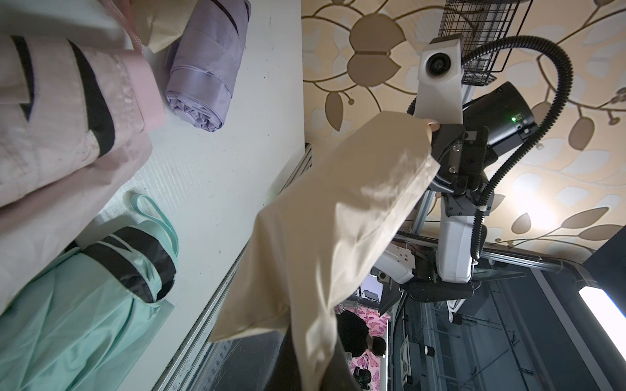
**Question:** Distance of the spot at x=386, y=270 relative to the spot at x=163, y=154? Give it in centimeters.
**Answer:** The distance is about 44.3 centimeters.

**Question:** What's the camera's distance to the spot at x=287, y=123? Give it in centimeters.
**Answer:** Around 51.7 centimeters.

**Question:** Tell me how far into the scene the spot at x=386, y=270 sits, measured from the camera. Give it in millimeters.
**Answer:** 471 millimeters or so.

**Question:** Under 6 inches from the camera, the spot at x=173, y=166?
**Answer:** no

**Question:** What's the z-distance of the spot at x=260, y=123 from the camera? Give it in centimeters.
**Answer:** Looks like 39.5 centimeters.

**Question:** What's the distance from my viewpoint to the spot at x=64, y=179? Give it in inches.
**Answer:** About 4.9 inches.

